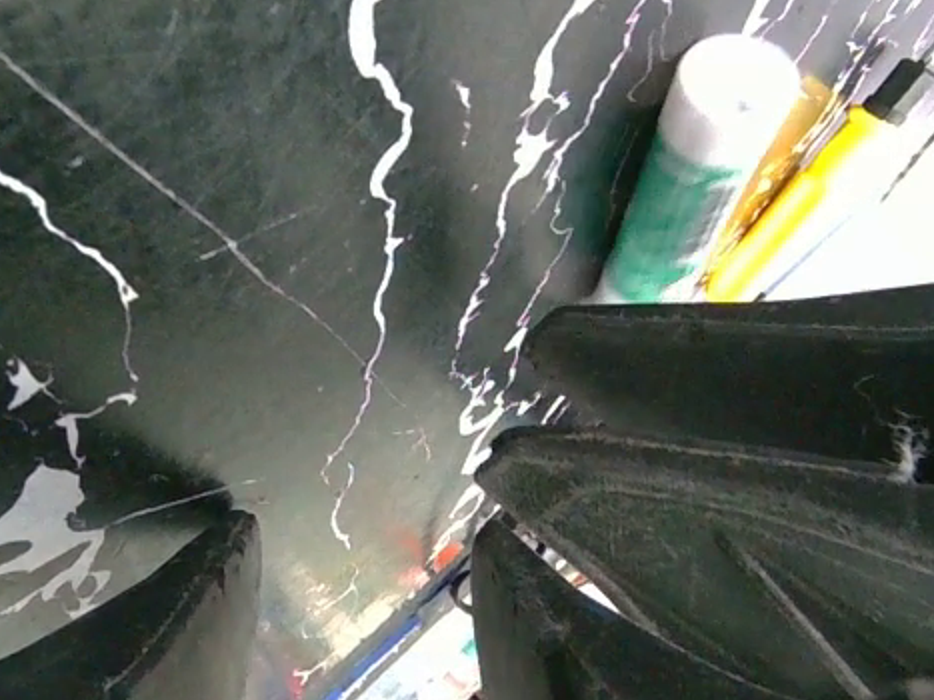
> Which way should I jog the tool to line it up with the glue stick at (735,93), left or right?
right
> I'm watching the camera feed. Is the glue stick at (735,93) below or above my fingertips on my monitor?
above
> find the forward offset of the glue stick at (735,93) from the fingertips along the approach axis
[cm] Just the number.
5.3
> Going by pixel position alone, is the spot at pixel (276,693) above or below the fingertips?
below
